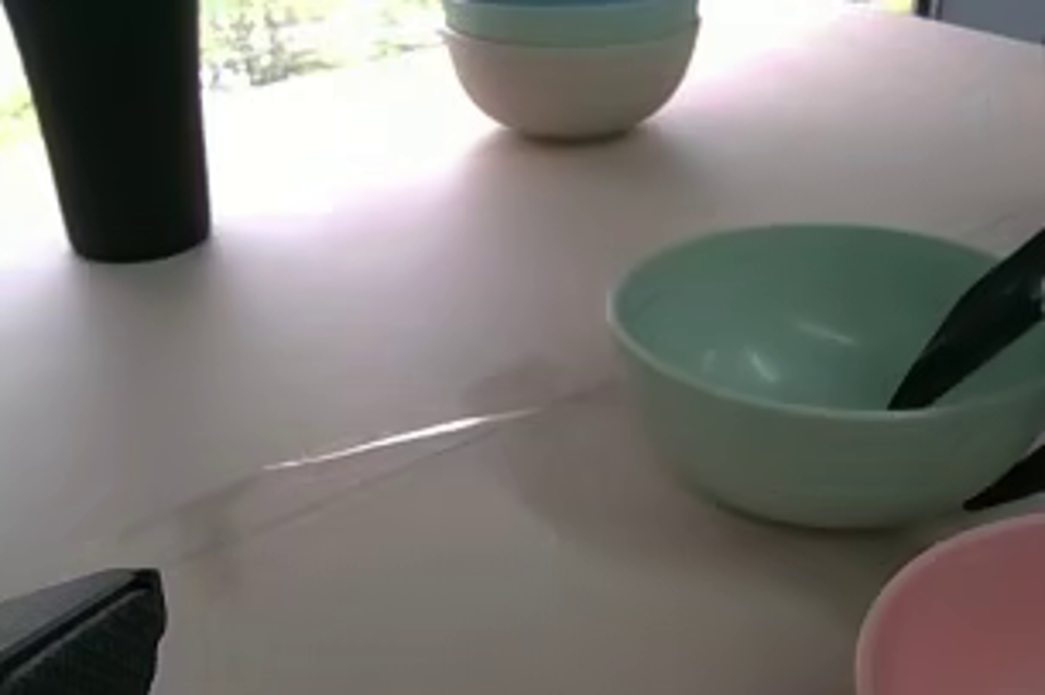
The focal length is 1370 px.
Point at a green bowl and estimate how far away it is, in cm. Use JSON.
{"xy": [491, 22], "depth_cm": 61.1}
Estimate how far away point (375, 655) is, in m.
0.339
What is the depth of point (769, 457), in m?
0.334
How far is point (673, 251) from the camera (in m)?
0.412
